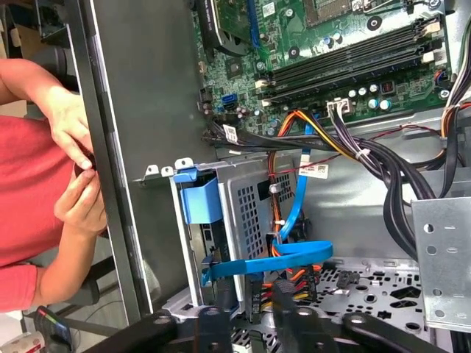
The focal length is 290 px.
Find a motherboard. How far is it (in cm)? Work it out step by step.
Location: (275, 56)
Endpoints: (198, 67), (450, 67)
Apparent span = 450 - 198 = 252 px
Actual span ~ 25.3 cm
Distance from the camera = focal length * actual span / apparent span = 290 * 25.3 / 252 = 29.1 cm
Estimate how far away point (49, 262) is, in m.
0.697
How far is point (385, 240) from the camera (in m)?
0.290
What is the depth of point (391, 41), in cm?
24.3
